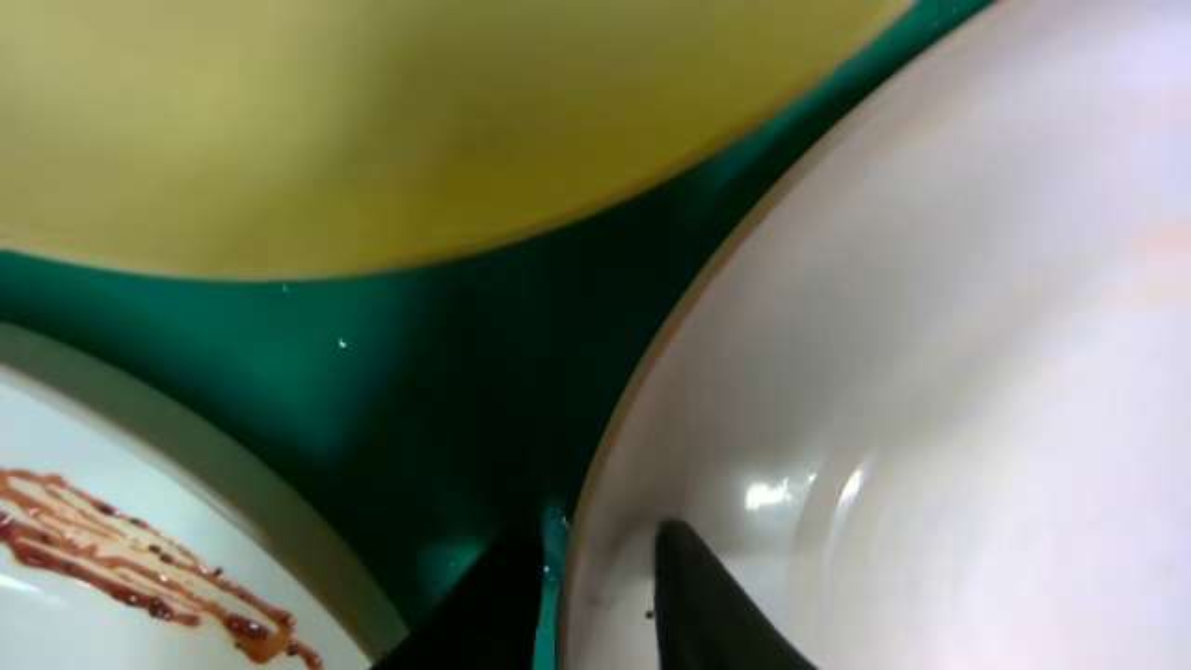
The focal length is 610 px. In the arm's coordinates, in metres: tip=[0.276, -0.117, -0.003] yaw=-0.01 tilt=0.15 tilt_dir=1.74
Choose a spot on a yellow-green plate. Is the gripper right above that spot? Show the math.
Yellow-green plate: at (466, 112)
Spot straight below the gripper: (592, 550)
Gap right in the image ≈ -0.017 m
Gap up in the image ≈ 0.065 m
Image right, in the arm's axes = (cos(yaw), sin(yaw)) = (cos(-0.01), sin(-0.01)) = (1.000, -0.010)
Image up, in the arm's axes = (-sin(yaw), cos(yaw)) = (0.010, 1.000)
Move = gap right × image right + gap up × image up = -0.017 × (1.000, -0.010) + 0.065 × (0.010, 1.000) = (-0.016, 0.065) m
Target = tip + move = (0.276, -0.117) + (-0.016, 0.065) = (0.260, -0.052) m
Length of the move = √((-0.016)² + 0.065²) = 0.067 m
Lined up (within 0.02 m)? 0.067 ≥ 0.02, so no
